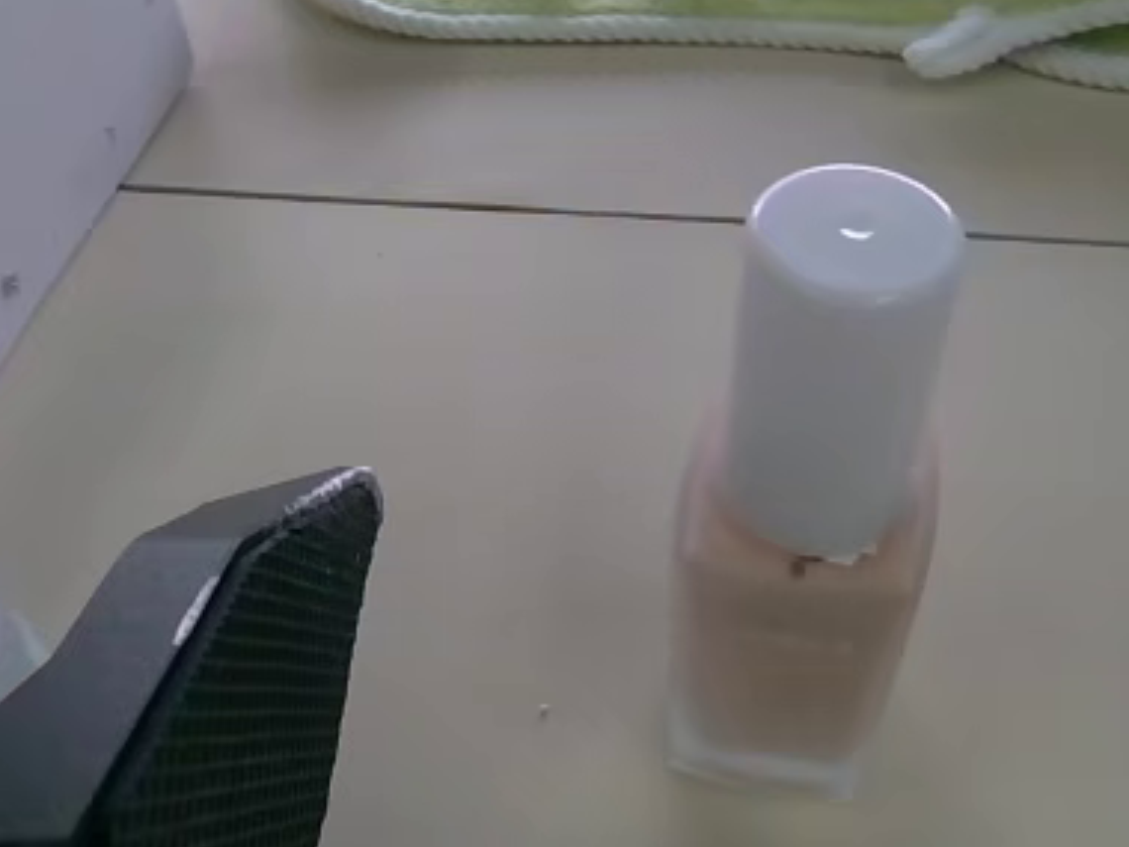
Relative to the camera, what is the 3D location of the beige bottle? Give three values in mm along the axes x right, y down, z forward.
(18, 10, 141)
